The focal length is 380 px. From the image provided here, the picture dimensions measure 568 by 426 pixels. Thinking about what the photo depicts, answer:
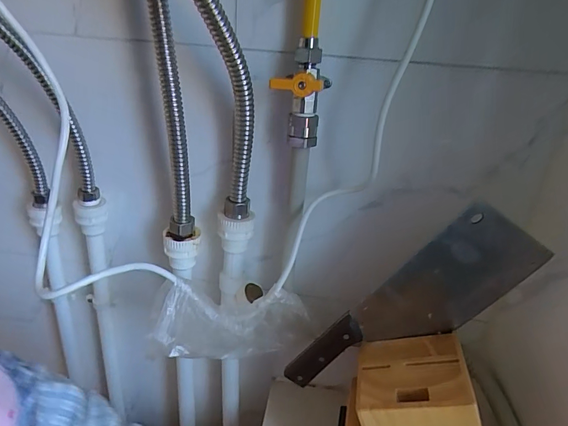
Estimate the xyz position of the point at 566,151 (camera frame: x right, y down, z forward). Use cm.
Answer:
(27.8, -6.1, 37.5)

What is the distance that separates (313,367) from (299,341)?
44 mm

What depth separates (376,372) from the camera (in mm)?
369

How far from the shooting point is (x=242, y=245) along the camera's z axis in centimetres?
45.2

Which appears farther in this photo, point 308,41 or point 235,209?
point 235,209

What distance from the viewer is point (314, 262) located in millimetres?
493

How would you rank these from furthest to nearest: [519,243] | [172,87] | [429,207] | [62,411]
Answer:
[429,207] > [172,87] > [519,243] > [62,411]

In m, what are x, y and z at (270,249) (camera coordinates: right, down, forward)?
(-0.017, 0.047, 0.494)

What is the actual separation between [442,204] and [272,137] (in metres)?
0.208

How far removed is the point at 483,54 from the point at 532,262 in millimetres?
208

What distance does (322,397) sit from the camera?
57.7 cm

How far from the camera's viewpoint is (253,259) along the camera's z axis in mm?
497

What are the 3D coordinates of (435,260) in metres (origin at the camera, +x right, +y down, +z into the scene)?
(0.141, 0.044, 0.354)

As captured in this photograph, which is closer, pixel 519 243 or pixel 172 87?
pixel 519 243

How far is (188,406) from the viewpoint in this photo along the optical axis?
24.32 inches

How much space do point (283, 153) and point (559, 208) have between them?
0.958 feet

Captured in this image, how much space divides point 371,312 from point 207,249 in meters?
0.233

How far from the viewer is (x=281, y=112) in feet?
1.332

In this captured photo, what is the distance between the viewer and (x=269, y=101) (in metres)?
0.398

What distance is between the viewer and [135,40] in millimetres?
401

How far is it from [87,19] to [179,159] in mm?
178

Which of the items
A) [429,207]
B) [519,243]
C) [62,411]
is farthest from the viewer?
[429,207]

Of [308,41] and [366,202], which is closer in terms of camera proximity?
[308,41]
